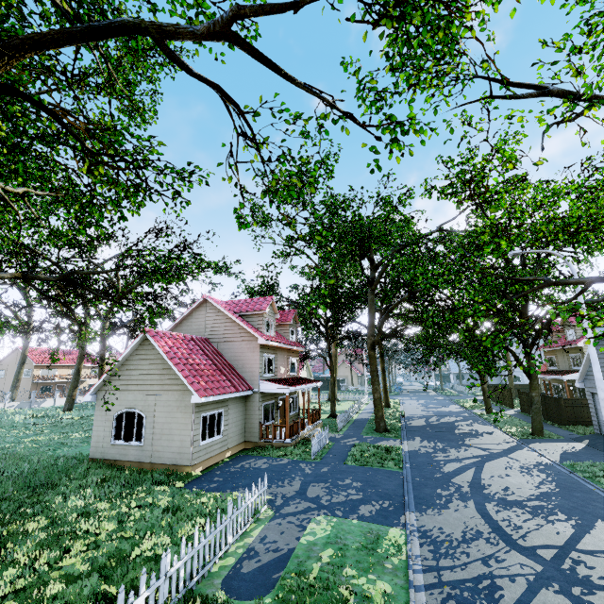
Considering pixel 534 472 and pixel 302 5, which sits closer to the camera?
pixel 302 5

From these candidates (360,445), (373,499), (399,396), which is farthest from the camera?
(399,396)

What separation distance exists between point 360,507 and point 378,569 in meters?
3.17

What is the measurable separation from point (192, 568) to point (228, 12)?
11307 millimetres

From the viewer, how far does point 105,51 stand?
1099 cm

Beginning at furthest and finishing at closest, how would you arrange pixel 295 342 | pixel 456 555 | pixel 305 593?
1. pixel 295 342
2. pixel 456 555
3. pixel 305 593

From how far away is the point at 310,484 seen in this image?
1223 cm

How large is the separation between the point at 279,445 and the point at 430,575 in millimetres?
11443

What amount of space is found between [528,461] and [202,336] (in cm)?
1969

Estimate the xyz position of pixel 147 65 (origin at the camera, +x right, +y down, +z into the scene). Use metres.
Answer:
(-5.07, -7.77, 9.92)

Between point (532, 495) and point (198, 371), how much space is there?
583 inches

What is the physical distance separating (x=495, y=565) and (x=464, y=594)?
4.96 ft

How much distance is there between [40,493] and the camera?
1091 cm

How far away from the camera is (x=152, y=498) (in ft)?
34.2

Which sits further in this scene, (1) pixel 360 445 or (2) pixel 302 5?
(1) pixel 360 445

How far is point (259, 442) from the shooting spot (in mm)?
17797

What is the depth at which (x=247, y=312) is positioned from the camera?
65.9 feet

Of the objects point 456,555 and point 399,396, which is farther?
point 399,396

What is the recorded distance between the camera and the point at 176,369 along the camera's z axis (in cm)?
1433

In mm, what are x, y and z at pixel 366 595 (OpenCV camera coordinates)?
(1345, 6095, 6281)

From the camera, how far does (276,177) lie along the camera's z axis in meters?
7.01

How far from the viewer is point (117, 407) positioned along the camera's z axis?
15.2 metres

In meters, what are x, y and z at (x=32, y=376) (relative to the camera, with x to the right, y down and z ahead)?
(-47.23, 12.99, 52.94)
